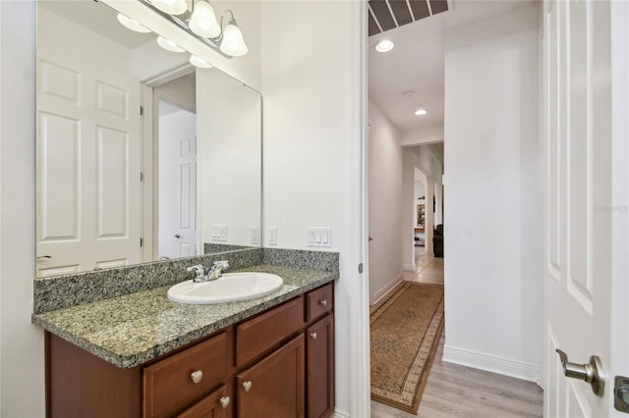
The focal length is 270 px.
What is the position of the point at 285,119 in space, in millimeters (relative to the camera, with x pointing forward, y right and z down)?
(1773, -190, -588)

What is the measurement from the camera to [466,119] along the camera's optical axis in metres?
2.25

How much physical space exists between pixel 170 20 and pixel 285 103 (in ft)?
2.37

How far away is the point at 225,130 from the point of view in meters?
1.73

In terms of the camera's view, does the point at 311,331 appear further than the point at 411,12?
No

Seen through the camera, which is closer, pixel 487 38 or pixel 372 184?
pixel 487 38

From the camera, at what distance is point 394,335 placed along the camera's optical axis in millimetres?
2701

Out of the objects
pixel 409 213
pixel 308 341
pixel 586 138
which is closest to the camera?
pixel 586 138

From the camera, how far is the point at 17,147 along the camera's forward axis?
0.91 meters

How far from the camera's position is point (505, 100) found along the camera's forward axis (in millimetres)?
2105

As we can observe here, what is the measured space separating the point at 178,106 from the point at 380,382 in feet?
7.35

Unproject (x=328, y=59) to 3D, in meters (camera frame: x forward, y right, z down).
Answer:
(1.61, 0.08, -0.89)

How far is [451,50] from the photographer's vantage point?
2.29 m

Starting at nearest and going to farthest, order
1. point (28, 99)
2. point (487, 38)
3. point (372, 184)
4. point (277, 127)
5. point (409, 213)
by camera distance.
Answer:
point (28, 99) → point (277, 127) → point (487, 38) → point (372, 184) → point (409, 213)

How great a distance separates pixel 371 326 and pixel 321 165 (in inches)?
81.4

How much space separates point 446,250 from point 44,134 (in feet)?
8.52

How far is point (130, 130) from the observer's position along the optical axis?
123 cm

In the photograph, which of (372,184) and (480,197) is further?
(372,184)

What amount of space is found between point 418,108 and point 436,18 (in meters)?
1.80

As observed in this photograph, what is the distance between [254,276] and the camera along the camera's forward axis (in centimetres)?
146

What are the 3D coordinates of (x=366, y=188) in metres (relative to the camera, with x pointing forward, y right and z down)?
(1.57, 0.30, -0.12)

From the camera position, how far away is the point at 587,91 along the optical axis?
544mm

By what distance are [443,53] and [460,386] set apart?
283 centimetres
